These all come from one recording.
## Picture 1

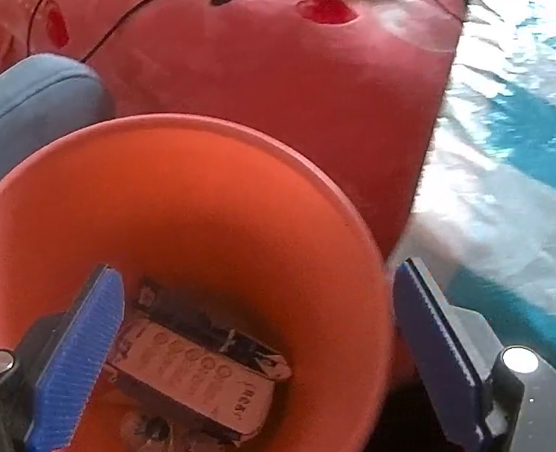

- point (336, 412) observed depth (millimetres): 218
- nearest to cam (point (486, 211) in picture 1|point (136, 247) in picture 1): point (486, 211) in picture 1
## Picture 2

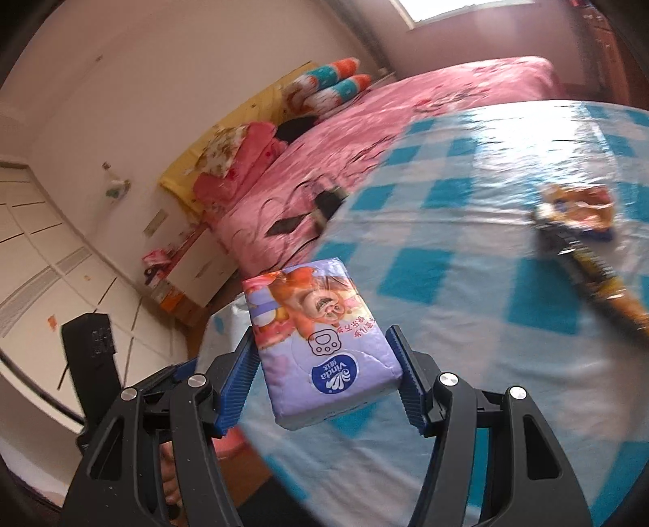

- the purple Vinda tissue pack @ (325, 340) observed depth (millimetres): 99
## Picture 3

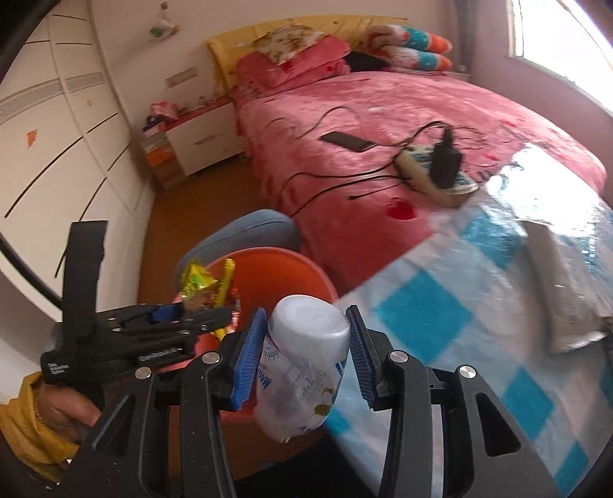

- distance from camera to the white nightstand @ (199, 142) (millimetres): 1370
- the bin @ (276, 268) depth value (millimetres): 308
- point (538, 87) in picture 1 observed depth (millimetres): 193
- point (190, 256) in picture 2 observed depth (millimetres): 1614
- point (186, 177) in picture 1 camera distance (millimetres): 259
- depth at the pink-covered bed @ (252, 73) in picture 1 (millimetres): 331
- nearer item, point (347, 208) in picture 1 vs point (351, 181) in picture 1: point (347, 208) in picture 1
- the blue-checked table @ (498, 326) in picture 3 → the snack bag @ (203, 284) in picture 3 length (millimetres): 261
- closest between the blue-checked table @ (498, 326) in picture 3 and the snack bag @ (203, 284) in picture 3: blue-checked table
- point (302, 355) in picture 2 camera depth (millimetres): 95
